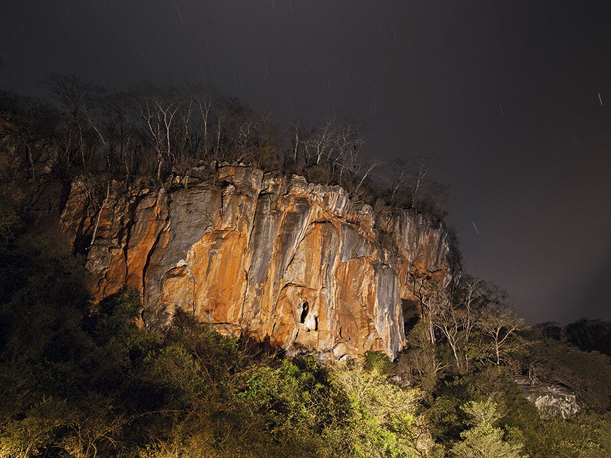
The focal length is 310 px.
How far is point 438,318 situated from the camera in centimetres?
3702

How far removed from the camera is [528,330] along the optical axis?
128ft

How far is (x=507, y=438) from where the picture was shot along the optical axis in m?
18.3

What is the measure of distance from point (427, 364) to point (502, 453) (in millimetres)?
11925

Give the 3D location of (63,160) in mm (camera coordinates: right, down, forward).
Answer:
(-20894, -5939, 26222)

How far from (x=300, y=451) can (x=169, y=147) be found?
933 inches

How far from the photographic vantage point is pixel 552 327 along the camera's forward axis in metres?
59.4

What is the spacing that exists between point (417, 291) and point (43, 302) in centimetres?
3681

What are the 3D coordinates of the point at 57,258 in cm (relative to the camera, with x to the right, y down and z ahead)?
(-1544, 184, 1893)

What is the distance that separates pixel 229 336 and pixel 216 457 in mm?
13004

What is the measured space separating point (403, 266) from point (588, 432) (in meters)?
20.7

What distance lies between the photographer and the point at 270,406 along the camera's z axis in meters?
14.8

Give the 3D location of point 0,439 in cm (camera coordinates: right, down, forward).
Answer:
(-772, 532, 767)

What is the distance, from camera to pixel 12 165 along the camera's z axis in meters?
23.6

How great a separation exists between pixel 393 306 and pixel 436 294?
10.1m

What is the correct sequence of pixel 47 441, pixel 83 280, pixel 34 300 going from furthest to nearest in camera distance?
pixel 83 280, pixel 34 300, pixel 47 441

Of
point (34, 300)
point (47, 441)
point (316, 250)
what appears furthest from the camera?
point (316, 250)

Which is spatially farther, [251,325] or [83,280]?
[251,325]

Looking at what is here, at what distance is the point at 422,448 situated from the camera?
15754mm

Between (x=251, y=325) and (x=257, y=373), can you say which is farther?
(x=251, y=325)

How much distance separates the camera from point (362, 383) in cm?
1723

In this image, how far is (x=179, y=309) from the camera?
20796 millimetres
